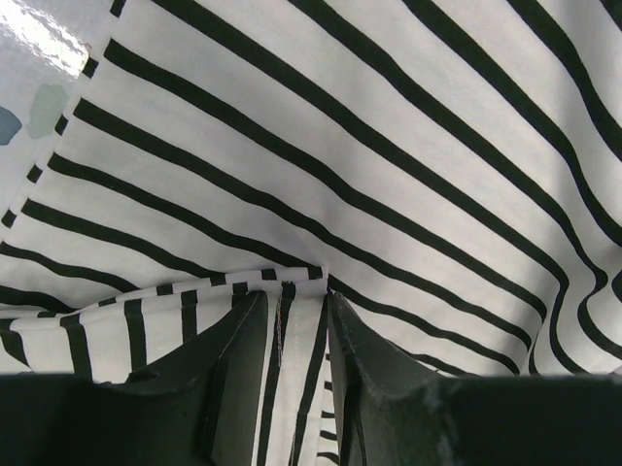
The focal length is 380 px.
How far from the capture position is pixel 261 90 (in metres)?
0.110

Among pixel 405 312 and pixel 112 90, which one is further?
pixel 405 312

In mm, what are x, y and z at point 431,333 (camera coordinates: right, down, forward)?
(57, 48, 188)

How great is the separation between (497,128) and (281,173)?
0.253 ft

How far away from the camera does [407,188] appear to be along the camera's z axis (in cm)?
13.8

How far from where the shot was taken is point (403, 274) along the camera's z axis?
16.2 cm

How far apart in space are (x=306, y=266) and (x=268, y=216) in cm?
2.7

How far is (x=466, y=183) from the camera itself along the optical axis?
14.2cm

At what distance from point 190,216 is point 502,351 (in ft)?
0.593

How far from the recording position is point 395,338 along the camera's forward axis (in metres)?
0.184

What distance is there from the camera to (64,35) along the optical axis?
9.4 cm

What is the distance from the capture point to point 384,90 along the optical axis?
117 mm

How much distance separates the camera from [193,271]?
0.140 meters

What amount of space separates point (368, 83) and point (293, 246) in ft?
0.204

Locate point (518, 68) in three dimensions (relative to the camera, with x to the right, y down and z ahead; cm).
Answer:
(6.5, -5.4, 12.1)

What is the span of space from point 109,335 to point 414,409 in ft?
0.444

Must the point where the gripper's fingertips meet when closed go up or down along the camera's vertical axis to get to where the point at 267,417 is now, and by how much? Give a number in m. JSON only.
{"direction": "down", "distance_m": 0.062}

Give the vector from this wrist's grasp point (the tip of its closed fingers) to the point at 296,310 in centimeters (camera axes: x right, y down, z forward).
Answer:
(0.0, 0.6, 0.5)

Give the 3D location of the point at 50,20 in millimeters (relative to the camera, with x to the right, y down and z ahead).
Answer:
(-66, -53, 92)

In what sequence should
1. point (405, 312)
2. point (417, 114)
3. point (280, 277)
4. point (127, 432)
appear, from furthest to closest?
point (405, 312) → point (280, 277) → point (417, 114) → point (127, 432)

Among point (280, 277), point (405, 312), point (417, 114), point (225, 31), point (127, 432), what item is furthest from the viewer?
point (405, 312)

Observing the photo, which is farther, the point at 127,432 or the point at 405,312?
the point at 405,312

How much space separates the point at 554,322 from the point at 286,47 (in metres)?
0.166

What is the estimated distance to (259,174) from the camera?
0.124m

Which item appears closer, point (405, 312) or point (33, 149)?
point (33, 149)

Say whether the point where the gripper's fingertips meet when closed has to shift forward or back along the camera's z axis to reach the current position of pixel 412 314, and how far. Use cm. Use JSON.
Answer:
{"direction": "forward", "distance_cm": 2.9}

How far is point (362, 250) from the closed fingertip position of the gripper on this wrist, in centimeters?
3.2
